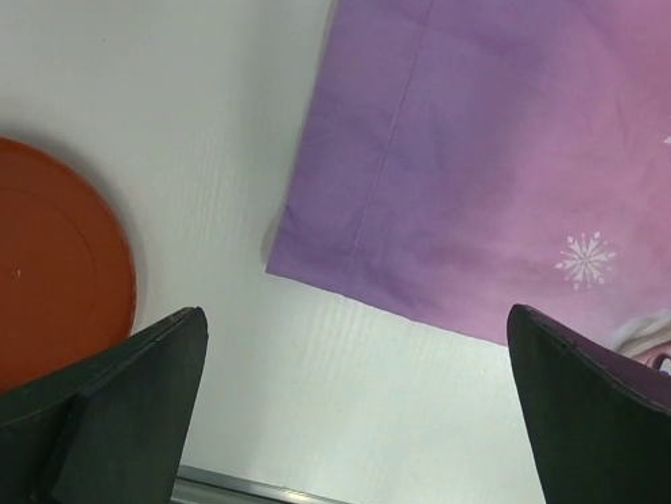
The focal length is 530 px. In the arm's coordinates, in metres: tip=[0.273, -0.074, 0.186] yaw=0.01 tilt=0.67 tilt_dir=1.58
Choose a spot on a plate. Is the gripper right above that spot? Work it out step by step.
Plate: pixel (15, 264)
Going straight down, the gripper lands at: (359, 228)
Gap right in the image ≈ -0.217 m
Gap up in the image ≈ -0.022 m
Image right, in the arm's axes = (cos(yaw), sin(yaw)) = (cos(0.01), sin(0.01)) = (1.000, 0.010)
Image up, in the arm's axes = (-sin(yaw), cos(yaw)) = (-0.010, 1.000)
Move = gap right × image right + gap up × image up = -0.217 × (1.000, 0.010) + (-0.022) × (-0.010, 1.000) = (-0.217, -0.024) m
New position = tip + move = (0.273, -0.074) + (-0.217, -0.024) = (0.056, -0.098) m
Length of the move = √((-0.217)² + (-0.024)²) = 0.218 m
Lined up (within 0.02 m)? 0.218 ≥ 0.02, so no
